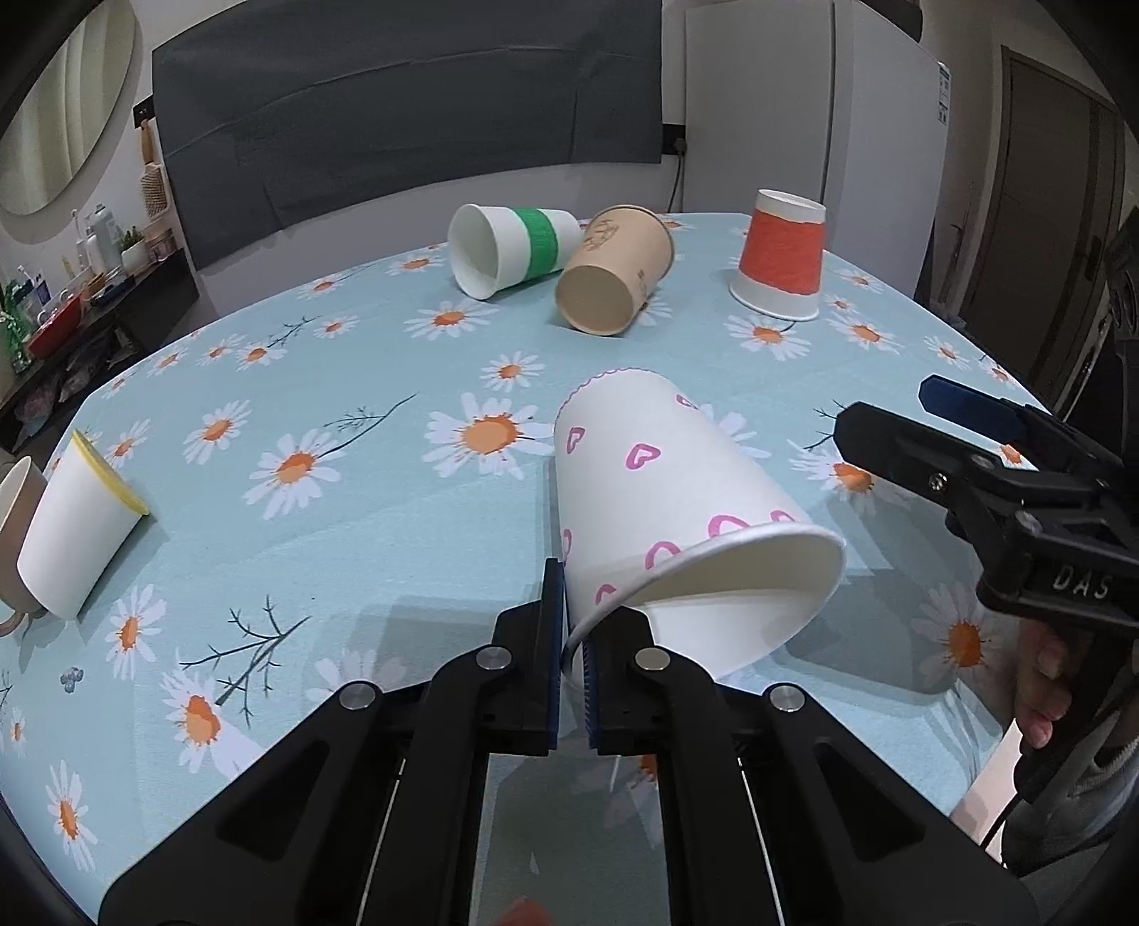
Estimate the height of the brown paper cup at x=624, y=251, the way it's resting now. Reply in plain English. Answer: As it sits, the brown paper cup at x=624, y=251 is 2.5in tall.
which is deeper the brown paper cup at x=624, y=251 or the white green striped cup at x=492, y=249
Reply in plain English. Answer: Of the brown paper cup at x=624, y=251 and the white green striped cup at x=492, y=249, the one with the larger depth is the white green striped cup.
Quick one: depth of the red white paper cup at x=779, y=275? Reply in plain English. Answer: From where the picture was taken, the red white paper cup at x=779, y=275 is about 10.9in away.
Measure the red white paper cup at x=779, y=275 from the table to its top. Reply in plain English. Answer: The red white paper cup at x=779, y=275 rises 3.5in from the table.
